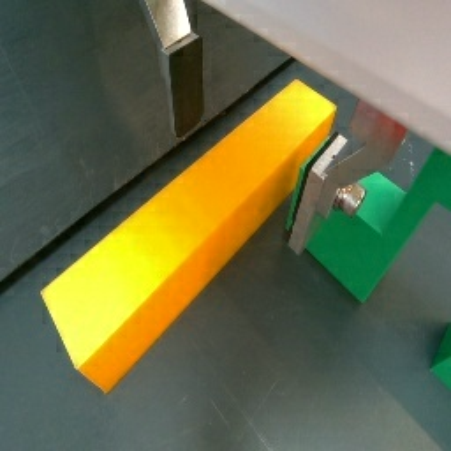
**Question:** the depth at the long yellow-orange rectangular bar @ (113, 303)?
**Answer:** Estimated at 12.6 cm.

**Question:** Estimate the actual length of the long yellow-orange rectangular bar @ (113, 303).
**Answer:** Looks like 19.4 cm.

